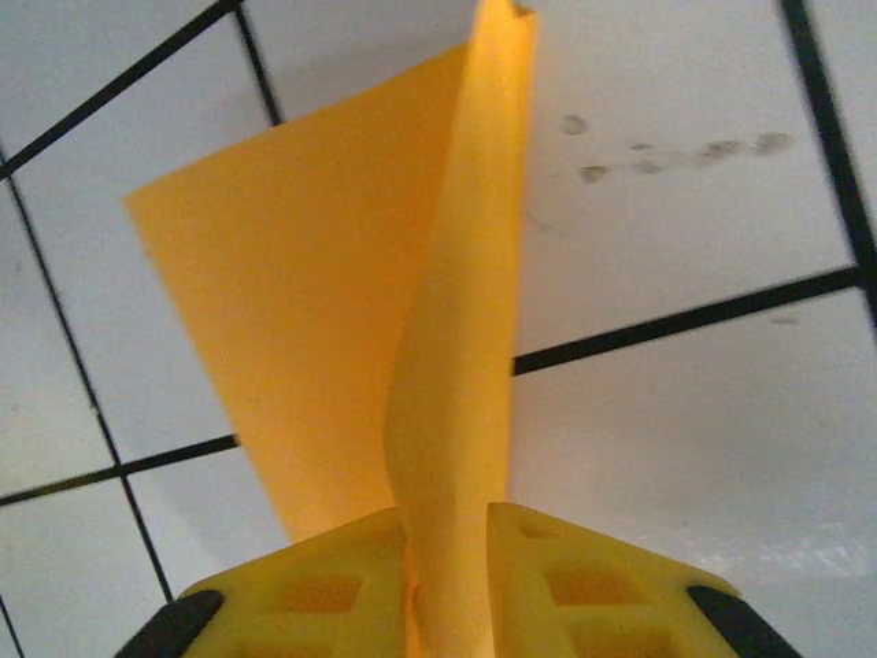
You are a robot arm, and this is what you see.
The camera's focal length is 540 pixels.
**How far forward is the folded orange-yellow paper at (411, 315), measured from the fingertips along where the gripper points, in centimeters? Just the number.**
3.6

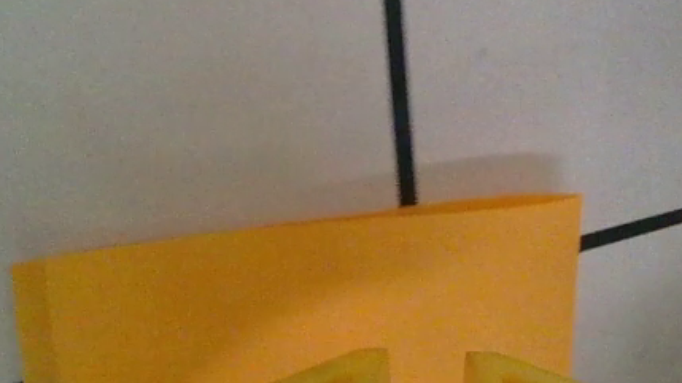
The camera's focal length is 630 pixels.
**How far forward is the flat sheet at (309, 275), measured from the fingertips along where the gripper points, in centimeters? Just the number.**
1.9

